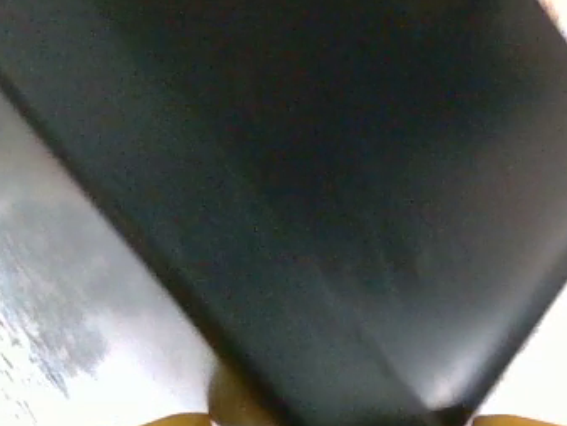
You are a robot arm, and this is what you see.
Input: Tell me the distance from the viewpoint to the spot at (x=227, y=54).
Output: Approx. 3.4 in
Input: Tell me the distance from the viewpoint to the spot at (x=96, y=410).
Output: Approx. 9.2 in
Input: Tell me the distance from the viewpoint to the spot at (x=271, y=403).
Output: Approx. 3.1 in
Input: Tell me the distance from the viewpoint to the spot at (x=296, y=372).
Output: Approx. 3.2 in
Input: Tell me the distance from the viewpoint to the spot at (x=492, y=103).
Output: Approx. 4.0 in
